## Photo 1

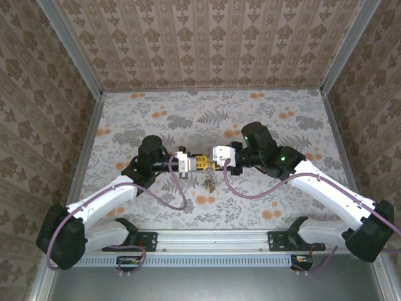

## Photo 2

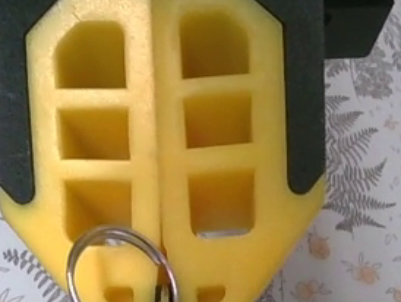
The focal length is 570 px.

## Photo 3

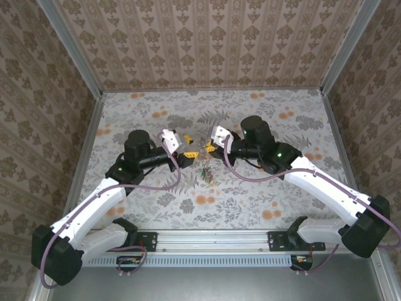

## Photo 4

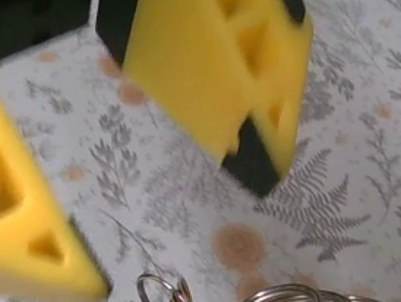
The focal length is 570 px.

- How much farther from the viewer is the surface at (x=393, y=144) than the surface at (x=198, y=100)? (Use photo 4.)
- around 0.393 meters
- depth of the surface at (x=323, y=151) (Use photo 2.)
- around 0.086 meters
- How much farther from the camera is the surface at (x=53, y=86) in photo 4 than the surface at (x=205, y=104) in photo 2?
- 0.421 meters
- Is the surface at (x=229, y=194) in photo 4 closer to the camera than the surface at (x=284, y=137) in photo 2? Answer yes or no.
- no
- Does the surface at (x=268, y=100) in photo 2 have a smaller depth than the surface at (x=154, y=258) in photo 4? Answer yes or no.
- yes
